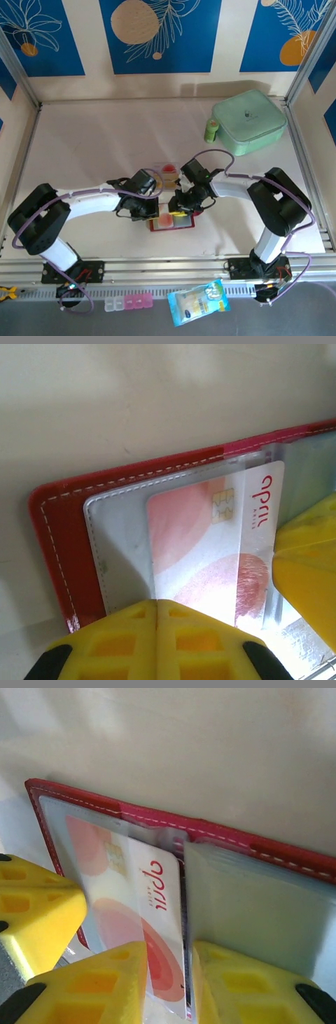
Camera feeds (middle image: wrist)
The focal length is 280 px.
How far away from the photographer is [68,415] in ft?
0.21

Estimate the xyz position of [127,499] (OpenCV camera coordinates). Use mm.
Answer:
(-11, -3, 76)

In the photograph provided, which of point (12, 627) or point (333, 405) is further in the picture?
point (333, 405)

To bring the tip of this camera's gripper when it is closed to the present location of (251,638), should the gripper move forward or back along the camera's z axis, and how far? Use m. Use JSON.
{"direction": "back", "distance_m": 0.026}

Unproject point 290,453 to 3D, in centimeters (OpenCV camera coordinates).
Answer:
(4.5, -2.1, 10.3)

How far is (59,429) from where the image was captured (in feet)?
0.21

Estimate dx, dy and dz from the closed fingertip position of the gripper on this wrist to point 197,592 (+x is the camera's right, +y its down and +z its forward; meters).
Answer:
(0.015, -0.004, 0.013)

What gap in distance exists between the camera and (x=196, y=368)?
0.250 feet

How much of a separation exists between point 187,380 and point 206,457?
23 mm

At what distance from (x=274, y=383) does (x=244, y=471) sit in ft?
0.10

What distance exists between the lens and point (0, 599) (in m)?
0.07

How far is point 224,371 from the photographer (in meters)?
0.08

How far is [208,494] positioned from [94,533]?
0.04 meters

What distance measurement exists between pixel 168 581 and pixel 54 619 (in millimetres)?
39

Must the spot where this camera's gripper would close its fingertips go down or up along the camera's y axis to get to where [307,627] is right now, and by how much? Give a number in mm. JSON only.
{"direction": "down", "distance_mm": 39}

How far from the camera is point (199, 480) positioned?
0.09 m

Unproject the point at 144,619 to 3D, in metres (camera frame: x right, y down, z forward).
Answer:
(-0.007, 0.030, 0.076)

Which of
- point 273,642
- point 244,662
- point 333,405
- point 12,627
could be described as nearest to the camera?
point 244,662

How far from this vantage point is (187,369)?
7.5 centimetres

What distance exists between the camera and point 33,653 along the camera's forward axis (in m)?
0.09

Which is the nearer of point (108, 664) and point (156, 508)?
point (108, 664)

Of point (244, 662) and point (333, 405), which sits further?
point (333, 405)

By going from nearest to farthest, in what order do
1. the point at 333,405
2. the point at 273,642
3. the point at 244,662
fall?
the point at 244,662 < the point at 333,405 < the point at 273,642

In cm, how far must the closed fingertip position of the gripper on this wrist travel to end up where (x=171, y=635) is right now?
2.6

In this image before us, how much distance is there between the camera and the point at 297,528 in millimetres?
113

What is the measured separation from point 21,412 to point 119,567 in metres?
0.05

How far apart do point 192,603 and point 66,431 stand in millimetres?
77
